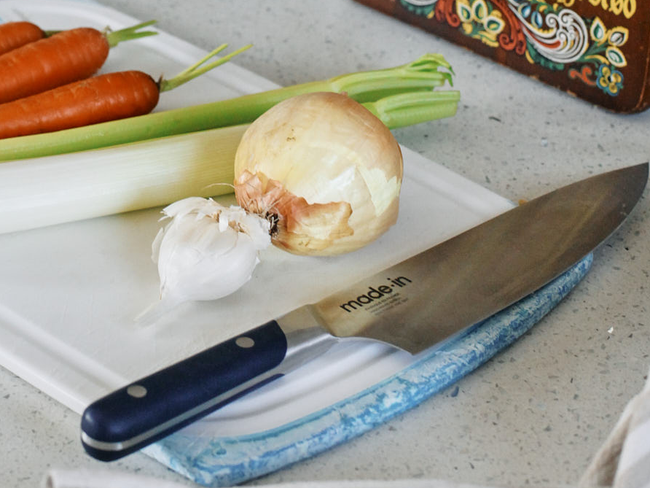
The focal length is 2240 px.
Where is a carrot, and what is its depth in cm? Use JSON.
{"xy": [60, 106], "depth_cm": 116.0}
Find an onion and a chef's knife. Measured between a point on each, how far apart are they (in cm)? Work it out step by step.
Onion: at (320, 173), depth ≈ 104.9 cm
Chef's knife: at (377, 308), depth ≈ 102.2 cm
Gap across the image ≈ 6.4 cm
Depth gap = 104.9 - 102.2 = 2.7 cm
Total distance = √(gap across the image² + depth gap²) = √(6.4² + 2.7²) = 6.9 cm
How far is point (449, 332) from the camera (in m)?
1.01
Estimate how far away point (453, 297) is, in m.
1.03
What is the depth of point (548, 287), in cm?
106.9
